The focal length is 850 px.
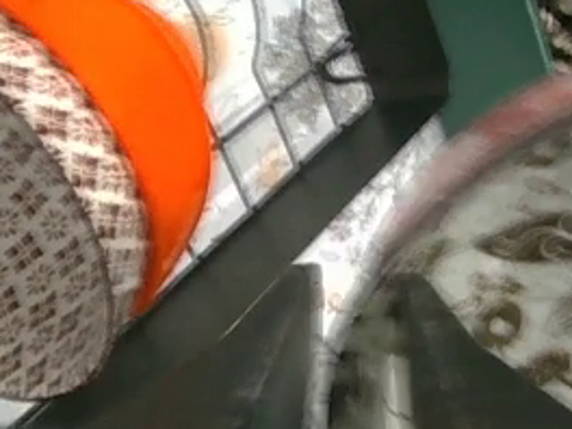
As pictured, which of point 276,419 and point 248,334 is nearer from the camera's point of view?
point 276,419

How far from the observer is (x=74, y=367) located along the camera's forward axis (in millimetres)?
230

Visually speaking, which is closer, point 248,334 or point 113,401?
point 248,334

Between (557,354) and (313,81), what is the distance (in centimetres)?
26.4

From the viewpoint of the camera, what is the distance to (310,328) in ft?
0.379

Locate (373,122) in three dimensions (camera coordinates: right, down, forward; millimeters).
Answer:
(42, -44, 401)

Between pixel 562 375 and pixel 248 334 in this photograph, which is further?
pixel 562 375

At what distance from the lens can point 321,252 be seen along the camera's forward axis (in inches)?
16.68

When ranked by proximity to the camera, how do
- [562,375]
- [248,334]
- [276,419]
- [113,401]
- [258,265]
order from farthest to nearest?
[258,265], [113,401], [562,375], [248,334], [276,419]

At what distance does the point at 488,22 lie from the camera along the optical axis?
434 mm

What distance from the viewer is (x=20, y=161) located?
266 millimetres

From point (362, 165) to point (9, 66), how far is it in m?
0.200

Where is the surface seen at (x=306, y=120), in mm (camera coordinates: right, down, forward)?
(11, -46, 411)

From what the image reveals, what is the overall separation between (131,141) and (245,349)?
10.8cm

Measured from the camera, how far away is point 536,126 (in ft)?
0.414

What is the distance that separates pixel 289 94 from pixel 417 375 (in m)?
0.321

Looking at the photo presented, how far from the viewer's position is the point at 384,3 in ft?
1.266

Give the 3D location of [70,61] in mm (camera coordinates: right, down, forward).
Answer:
(-49, -35, 197)

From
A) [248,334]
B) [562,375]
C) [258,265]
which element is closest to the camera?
[248,334]

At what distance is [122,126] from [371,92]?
23.3cm

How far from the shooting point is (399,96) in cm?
40.5

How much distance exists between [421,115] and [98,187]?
21.5cm

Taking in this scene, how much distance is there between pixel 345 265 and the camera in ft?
1.432
